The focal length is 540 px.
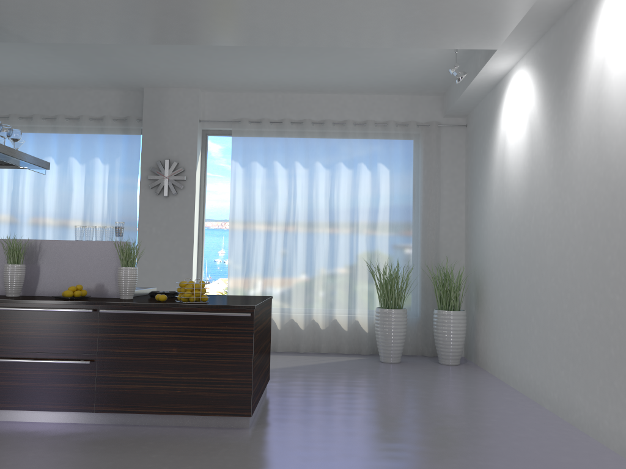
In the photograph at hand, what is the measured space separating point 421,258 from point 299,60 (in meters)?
2.98

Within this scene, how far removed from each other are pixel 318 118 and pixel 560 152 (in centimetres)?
371

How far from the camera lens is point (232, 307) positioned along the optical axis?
377 cm

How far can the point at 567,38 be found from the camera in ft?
14.0

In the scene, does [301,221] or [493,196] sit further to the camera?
[301,221]

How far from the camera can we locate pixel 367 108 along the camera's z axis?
7384 millimetres

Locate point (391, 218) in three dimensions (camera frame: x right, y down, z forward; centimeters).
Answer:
(104, -21, 718)

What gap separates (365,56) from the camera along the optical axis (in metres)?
6.06

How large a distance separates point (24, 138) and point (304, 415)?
18.8 ft

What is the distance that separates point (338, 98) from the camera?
291 inches

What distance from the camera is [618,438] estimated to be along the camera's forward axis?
11.2ft

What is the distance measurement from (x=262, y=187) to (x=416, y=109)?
92.4 inches

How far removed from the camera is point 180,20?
4.61 m

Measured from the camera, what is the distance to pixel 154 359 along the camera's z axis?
3760 millimetres

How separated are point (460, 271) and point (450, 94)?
2267mm

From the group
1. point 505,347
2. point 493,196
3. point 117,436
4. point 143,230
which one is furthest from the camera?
point 143,230

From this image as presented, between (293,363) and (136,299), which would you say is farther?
(293,363)

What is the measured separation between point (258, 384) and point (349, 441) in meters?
0.87

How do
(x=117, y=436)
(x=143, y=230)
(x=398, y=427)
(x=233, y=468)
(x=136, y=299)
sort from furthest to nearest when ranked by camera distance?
(x=143, y=230)
(x=136, y=299)
(x=398, y=427)
(x=117, y=436)
(x=233, y=468)

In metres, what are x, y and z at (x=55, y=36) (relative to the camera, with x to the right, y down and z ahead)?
(-2.38, -1.82, 5.00)

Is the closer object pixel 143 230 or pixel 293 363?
pixel 293 363

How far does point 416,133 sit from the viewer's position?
7.25 meters

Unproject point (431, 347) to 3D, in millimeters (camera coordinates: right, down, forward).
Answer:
(1546, 1466, 7048)
